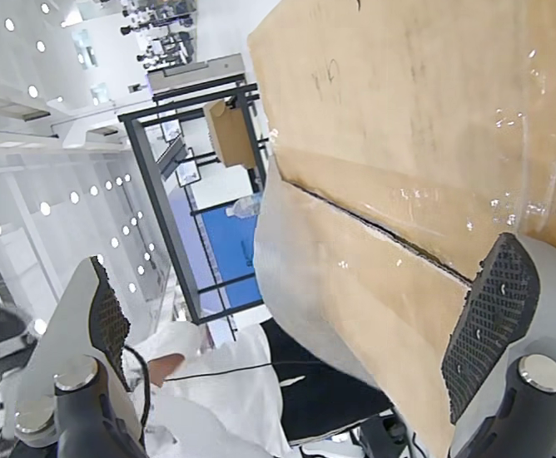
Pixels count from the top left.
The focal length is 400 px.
Along the optical axis, the spot at (46, 203) is offset behind the spot at (539, 365) by five hundred ninety centimetres.
In camera coordinates, the spot at (42, 238) has a depth of five hundred eighty-five centimetres.
The estimated depth of the spot at (359, 195) from the camera is nineteen centimetres.
In camera coordinates, the spot at (439, 328) has a depth of fifteen centimetres.
The depth of the spot at (397, 38) is twelve centimetres.
The camera is separated from the spot at (21, 420) by eight centimetres.
Straight-line distance, the spot at (397, 38) to the spot at (539, 365): ten centimetres.
